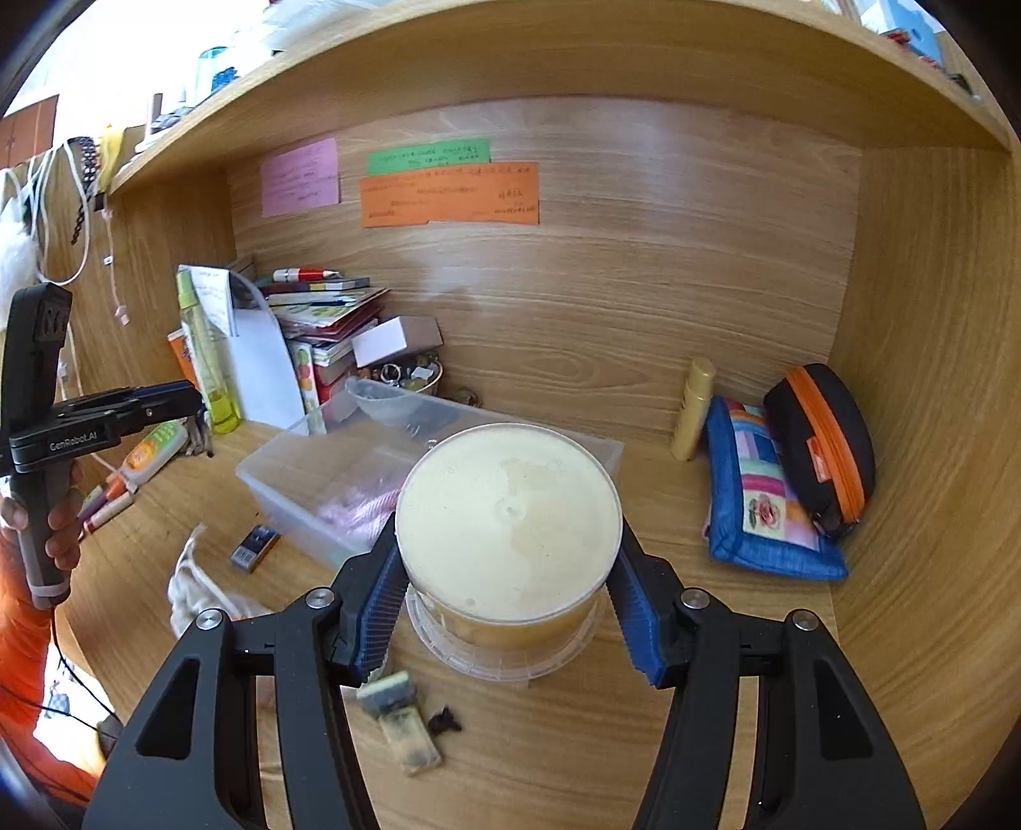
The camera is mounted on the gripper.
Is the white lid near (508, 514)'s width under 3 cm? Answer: nope
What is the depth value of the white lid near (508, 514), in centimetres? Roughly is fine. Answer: 9 cm
